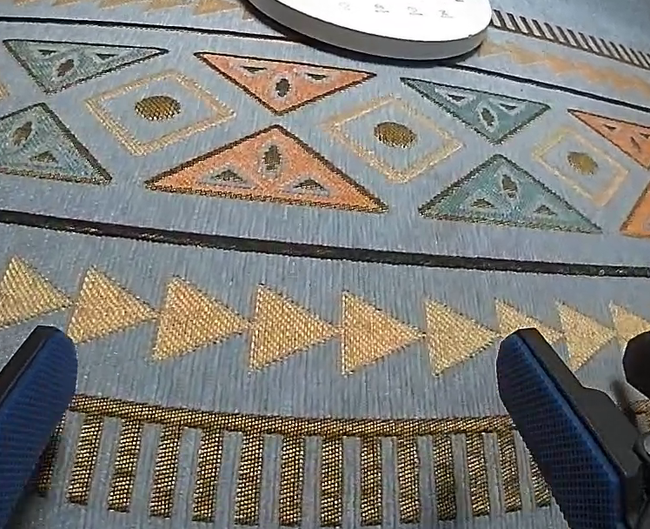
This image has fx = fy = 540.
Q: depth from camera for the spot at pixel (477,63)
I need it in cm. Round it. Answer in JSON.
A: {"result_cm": 28}
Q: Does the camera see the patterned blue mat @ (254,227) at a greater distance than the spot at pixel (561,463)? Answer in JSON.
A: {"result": true}
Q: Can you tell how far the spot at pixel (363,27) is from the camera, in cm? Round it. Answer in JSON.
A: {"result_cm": 24}
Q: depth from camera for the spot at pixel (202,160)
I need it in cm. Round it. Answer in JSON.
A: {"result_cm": 19}
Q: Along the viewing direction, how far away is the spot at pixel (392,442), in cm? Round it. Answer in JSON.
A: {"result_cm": 15}
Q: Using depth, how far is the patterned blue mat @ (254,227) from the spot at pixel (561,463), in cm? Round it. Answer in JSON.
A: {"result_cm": 13}
